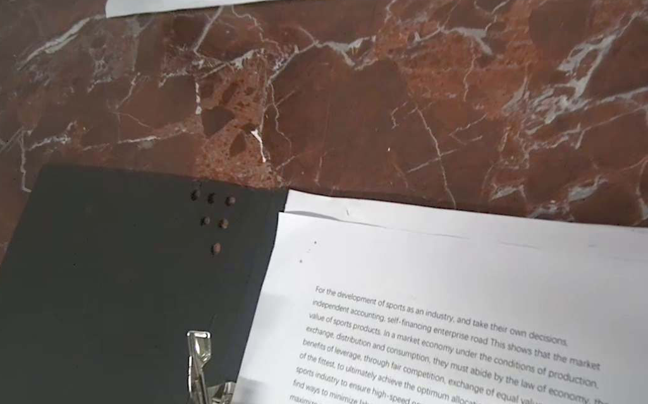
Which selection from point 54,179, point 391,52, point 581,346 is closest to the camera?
point 581,346

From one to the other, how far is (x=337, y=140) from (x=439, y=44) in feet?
0.263

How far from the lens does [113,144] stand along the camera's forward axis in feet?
1.250

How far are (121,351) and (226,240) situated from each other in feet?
0.314

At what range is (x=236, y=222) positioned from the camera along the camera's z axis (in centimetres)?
28.3

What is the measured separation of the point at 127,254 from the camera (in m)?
0.326

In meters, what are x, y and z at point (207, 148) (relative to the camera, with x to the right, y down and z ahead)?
(-0.076, -0.033, 0.322)

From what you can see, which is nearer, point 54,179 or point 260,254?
point 260,254

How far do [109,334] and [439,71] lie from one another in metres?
0.262

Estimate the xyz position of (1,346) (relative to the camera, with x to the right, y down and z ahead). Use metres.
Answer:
(-0.231, 0.102, 0.367)

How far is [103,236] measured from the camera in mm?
346

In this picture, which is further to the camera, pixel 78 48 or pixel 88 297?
pixel 78 48

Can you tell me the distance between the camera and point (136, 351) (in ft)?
0.956

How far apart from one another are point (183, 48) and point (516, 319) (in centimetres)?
32.0

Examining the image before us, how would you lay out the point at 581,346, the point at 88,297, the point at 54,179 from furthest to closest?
the point at 54,179
the point at 88,297
the point at 581,346

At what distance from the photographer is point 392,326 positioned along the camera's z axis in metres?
0.203

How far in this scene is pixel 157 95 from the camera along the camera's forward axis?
373mm

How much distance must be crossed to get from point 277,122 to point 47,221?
0.216 meters

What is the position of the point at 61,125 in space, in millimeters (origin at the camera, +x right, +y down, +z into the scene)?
(-218, -60, 430)

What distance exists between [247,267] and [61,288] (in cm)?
16.6

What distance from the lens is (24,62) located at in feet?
1.665

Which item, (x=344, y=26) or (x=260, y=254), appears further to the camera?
(x=344, y=26)

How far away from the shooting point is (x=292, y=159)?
0.278m
